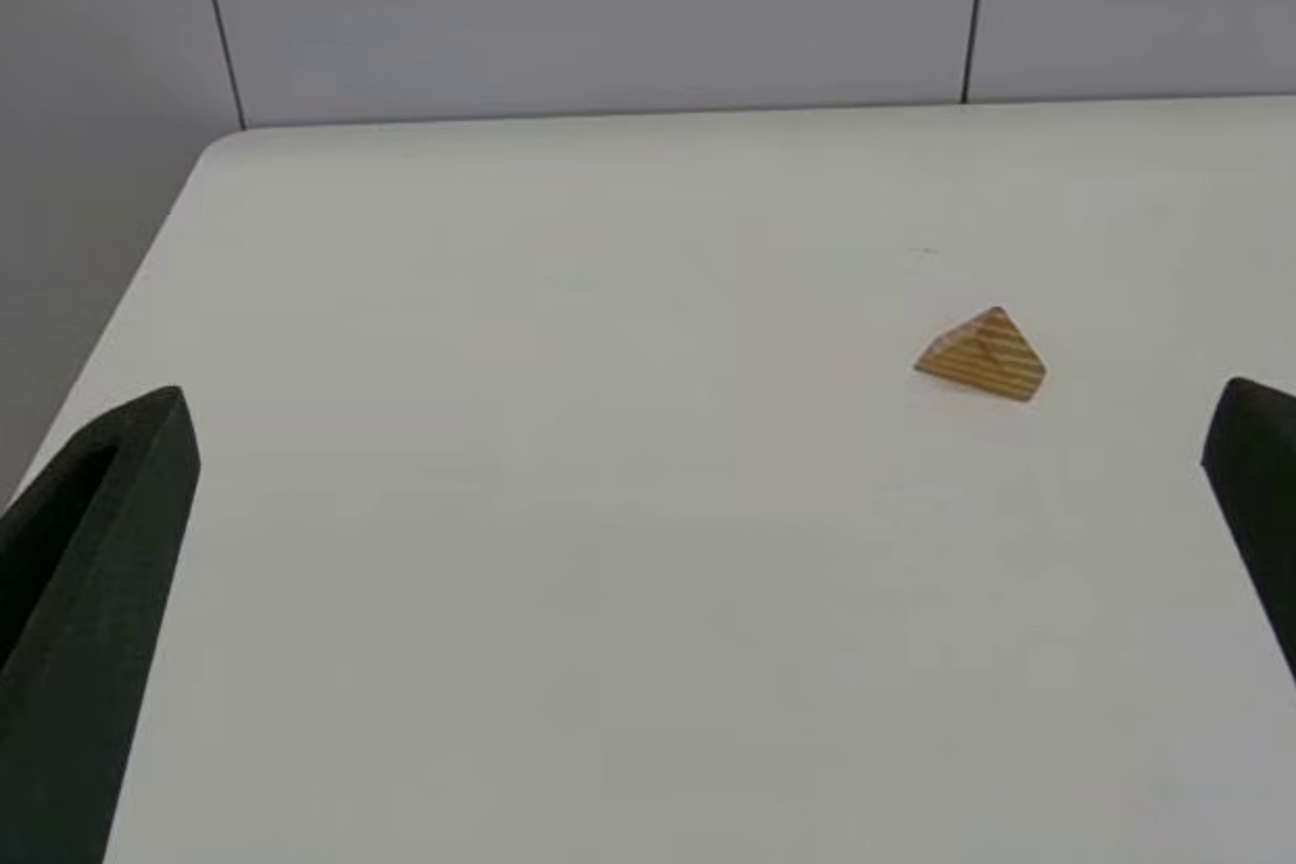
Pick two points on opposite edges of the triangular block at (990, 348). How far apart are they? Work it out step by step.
True size ≈ 4.1 cm
Opposite edges: (943, 334), (1042, 364)
Apparent size = sqrt((1042 - 943)^2 + (364 - 334)^2) = 103 px
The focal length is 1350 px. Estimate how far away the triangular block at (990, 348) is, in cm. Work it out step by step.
Distance from the camera = focal length * true size / apparent size = 1350 * 4.1 / 103 = 53.7 cm
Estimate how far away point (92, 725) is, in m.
0.094
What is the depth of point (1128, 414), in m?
0.520
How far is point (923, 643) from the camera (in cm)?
43.3
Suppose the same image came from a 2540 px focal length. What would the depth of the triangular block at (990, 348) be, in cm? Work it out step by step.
Distance from the camera = focal length * true size / apparent size = 2540 * 4.1 / 103 = 101.1 cm
